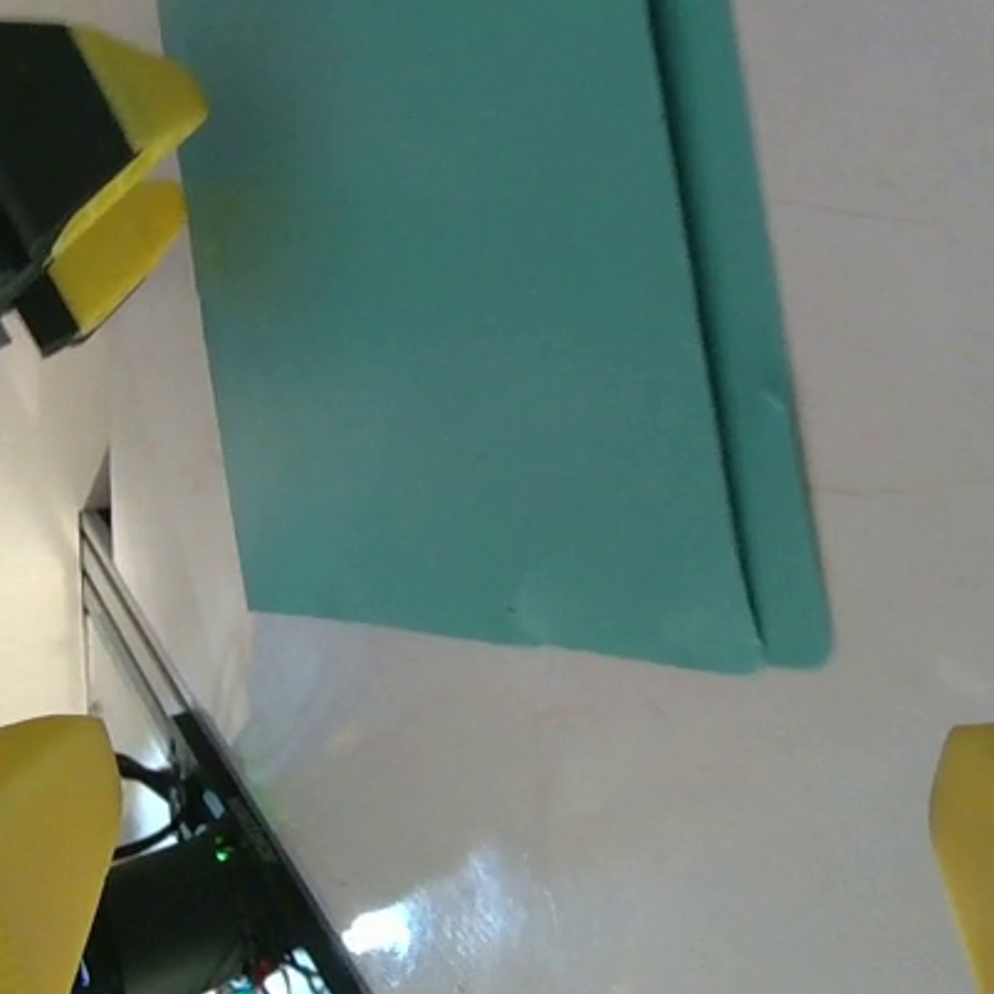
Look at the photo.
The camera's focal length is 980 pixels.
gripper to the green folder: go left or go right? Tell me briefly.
Going by the photo, left.
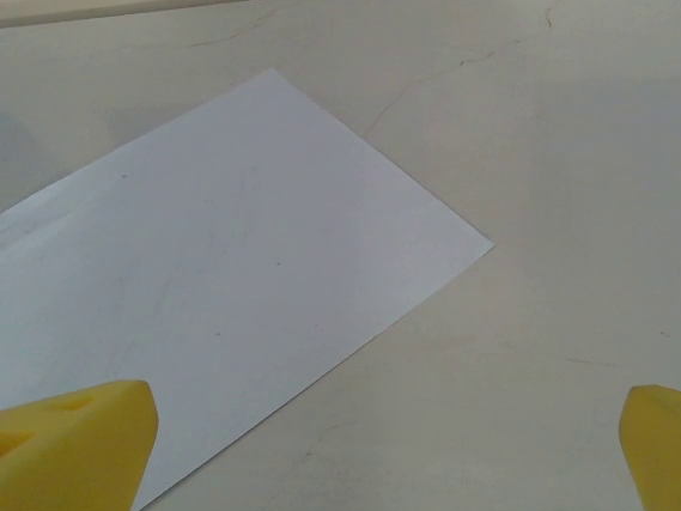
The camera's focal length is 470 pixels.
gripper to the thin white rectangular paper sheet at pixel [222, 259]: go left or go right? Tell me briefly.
Going by the photo, left.
